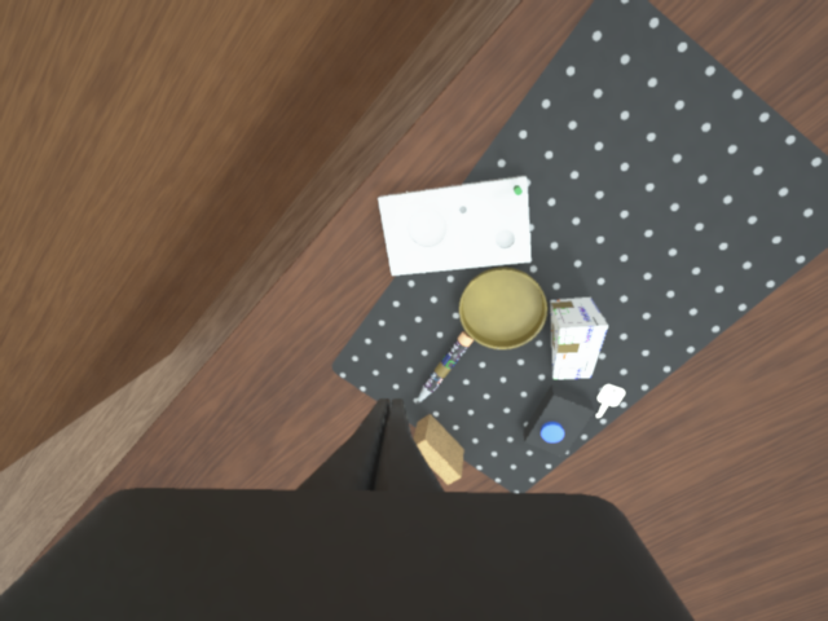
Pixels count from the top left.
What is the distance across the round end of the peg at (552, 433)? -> 27 millimeters.
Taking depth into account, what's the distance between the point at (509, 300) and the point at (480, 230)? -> 92 millimeters.
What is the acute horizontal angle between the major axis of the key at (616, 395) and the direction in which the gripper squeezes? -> 73°.
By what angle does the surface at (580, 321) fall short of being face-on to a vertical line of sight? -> 88°.
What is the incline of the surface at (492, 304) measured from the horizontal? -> 0°.
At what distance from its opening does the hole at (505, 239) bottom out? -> 8 millimeters.
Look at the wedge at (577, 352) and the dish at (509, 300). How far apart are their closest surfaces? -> 6 millimeters.
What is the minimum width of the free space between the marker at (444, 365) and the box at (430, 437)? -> 25 millimeters.
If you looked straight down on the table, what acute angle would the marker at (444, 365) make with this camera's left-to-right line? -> 59°.
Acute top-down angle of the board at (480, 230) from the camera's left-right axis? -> 9°.
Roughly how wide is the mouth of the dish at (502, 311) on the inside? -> 94 millimeters.
